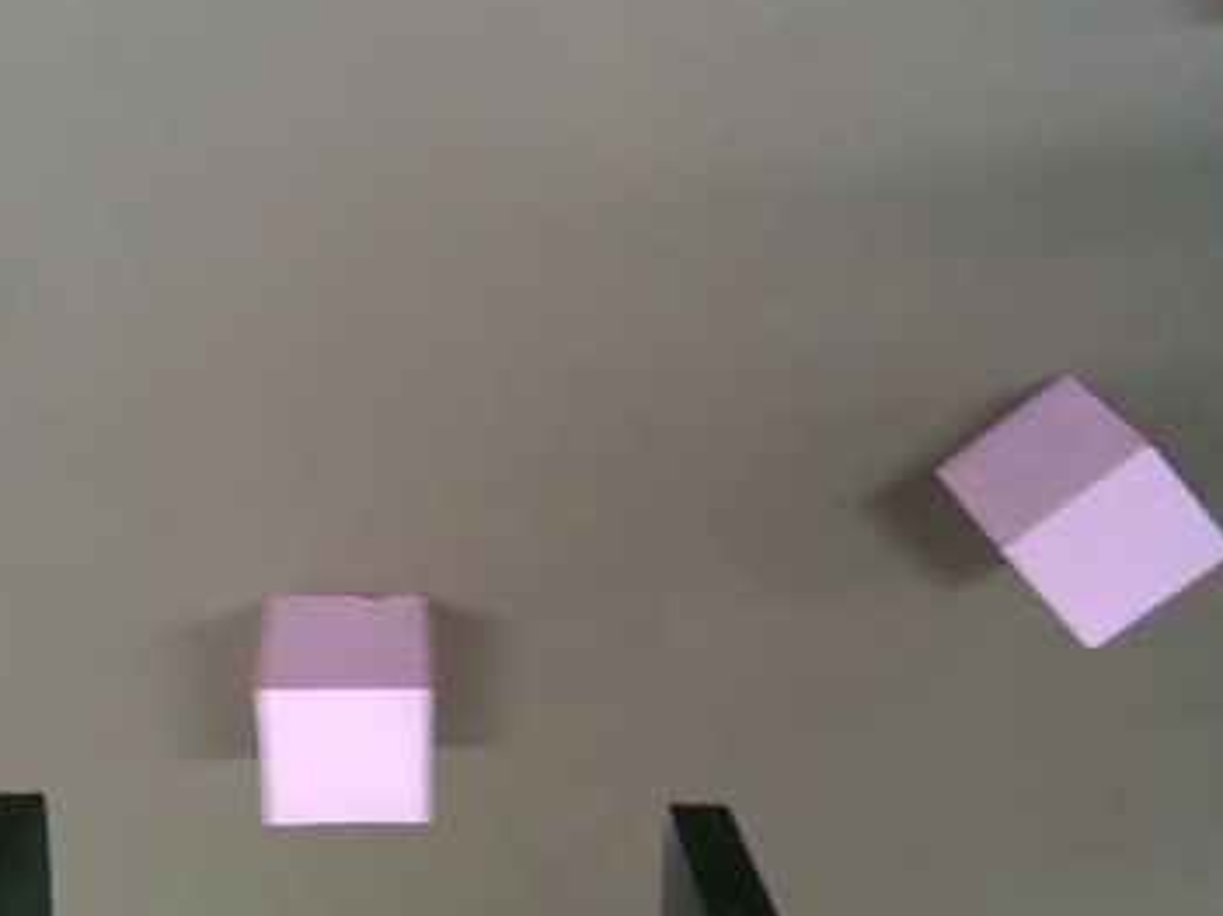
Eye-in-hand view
[INFO] the pink cube at pixel column 346, row 680 aperture needed: 6 cm
[INFO] the light pink block at pixel column 1060, row 482 width estimate: 6 cm
[INFO] the light pink block at pixel column 1060, row 482 estimated length: 8 cm
[INFO] 3D dist the pink cube at pixel column 346, row 680 to the light pink block at pixel column 1060, row 482: 26 cm
